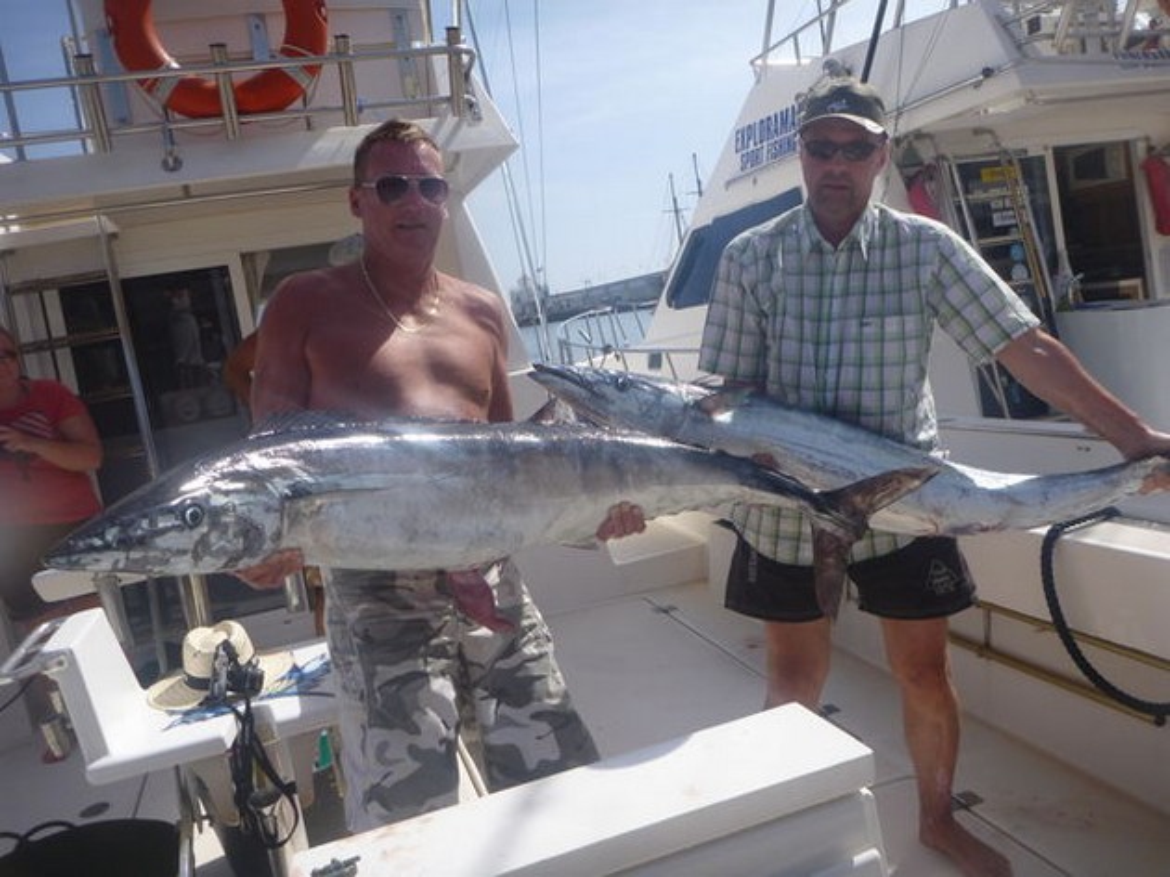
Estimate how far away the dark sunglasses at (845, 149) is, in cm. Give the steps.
Endpoints: (803, 146), (878, 149)
Physical size ≈ 14.8 cm
Apparent size = sqrt((878 - 803)^2 + (149 - 146)^2) = 75 px
Focal length ≈ 950 px
Distance = focal length * physical size / apparent size = 950 * 14.8 / 75 = 187.5 cm
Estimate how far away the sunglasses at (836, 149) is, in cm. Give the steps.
Endpoints: (803, 147), (879, 149)
Physical size ≈ 14.9 cm
Apparent size = sqrt((879 - 803)^2 + (149 - 147)^2) = 76 px
Distance = focal length * physical size / apparent size = 950 * 14.9 / 76 = 186.2 cm
